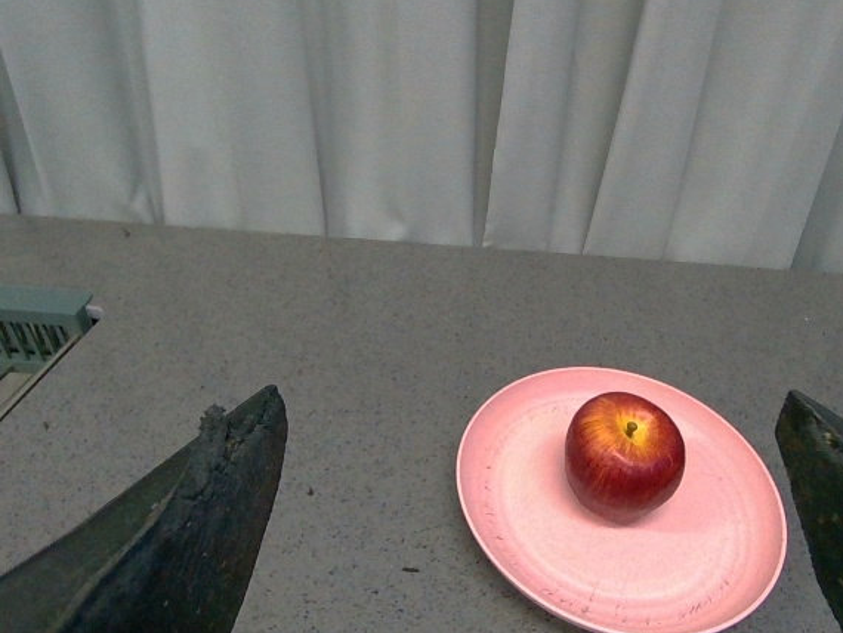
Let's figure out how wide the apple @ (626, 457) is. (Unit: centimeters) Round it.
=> It's about 8 centimeters across.
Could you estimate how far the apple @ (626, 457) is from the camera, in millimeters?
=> It's 374 millimeters away.
